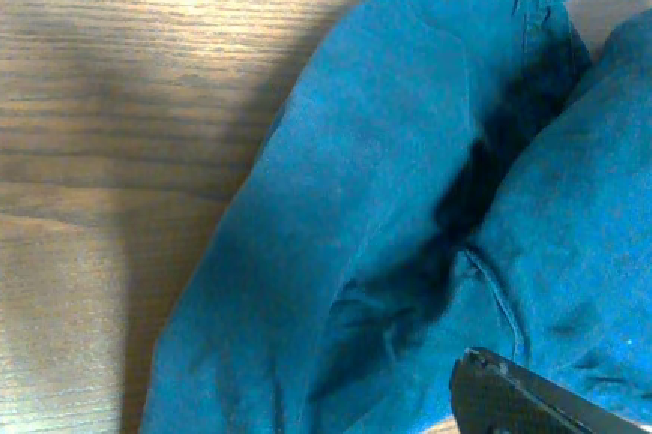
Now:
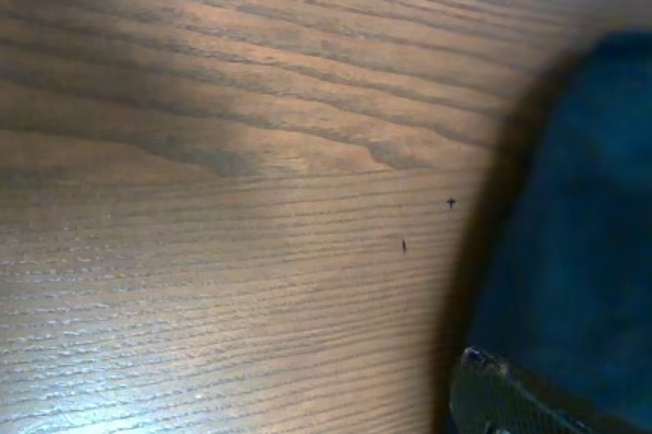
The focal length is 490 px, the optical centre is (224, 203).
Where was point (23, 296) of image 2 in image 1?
[116, 298]
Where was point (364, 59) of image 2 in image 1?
hidden
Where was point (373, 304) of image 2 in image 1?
hidden
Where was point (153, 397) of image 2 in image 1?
hidden
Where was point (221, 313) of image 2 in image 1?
hidden
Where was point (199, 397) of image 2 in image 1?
hidden
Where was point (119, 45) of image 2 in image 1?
[170, 125]
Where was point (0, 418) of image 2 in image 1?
[105, 383]
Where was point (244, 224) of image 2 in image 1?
hidden
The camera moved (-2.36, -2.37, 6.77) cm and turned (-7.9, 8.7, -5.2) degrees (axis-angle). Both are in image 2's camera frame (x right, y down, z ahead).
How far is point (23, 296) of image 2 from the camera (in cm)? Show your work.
Match in image 1: (116, 298)
Lens distortion: small
Without the rotation = (116, 298) rotated by (7.9, -8.7, 5.2) degrees = (32, 218)
Shift in y = 218 - 296 = -78 px
Pixels from centre = 218 - 203 = 15 px
Depth = (focal length · move down - pixels from centre · move ahead) / shift = (490 · (-2.37) - 15 · 6.77) / (-78) = (-1161.3 - 101.55) / (-78) = -1262.85 / (-78) = 16.2 cm
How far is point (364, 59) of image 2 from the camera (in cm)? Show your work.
Match in image 1: hidden, so can't triangulate
Depth ≈ 22.8 cm
